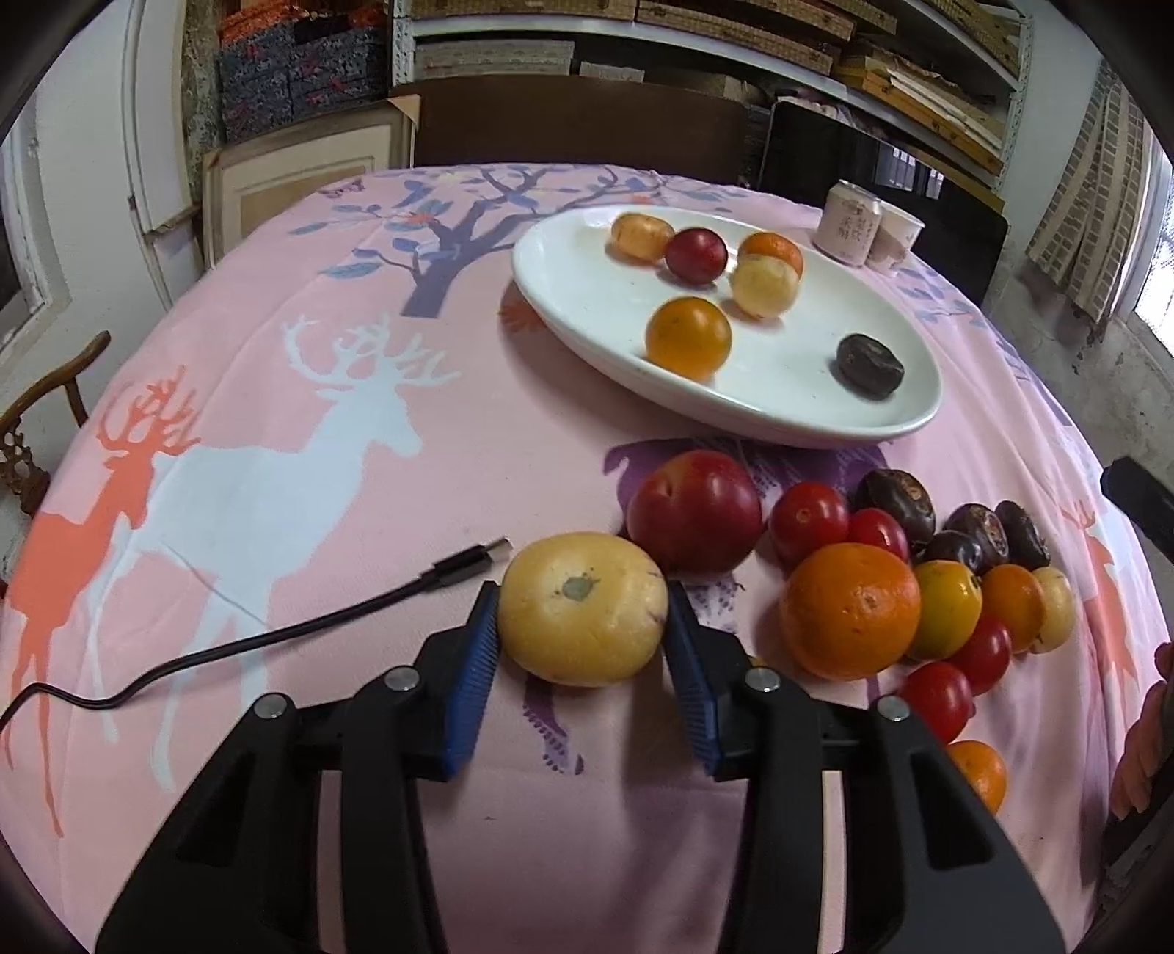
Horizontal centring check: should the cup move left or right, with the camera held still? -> left
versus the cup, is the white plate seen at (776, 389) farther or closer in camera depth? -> closer
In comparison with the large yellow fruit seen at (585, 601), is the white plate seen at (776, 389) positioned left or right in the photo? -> right
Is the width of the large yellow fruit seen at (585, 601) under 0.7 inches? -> no
